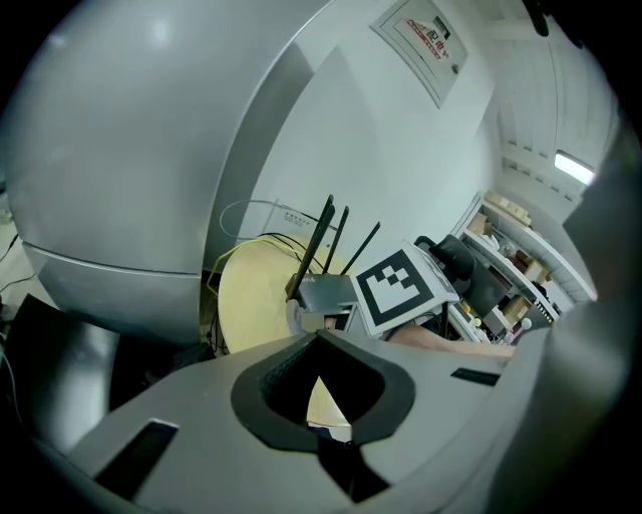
Query: How much farther from the camera is point (x=296, y=187) than point (x=241, y=312)? Give it in cm. Leave out the unit.
Result: 30.0
Query: How much farther from the camera is point (x=220, y=346) than point (x=268, y=347)? Give it in cm. Leave out the unit.
Result: 57.9
Query: How much farther from the camera is point (x=419, y=146) than point (x=190, y=209)? Give it in cm. Leave out the unit.
Result: 36.8
Query: Estimate the distance from the camera to point (x=455, y=224). Give it in cm. Leave out the unit.
Result: 148.8
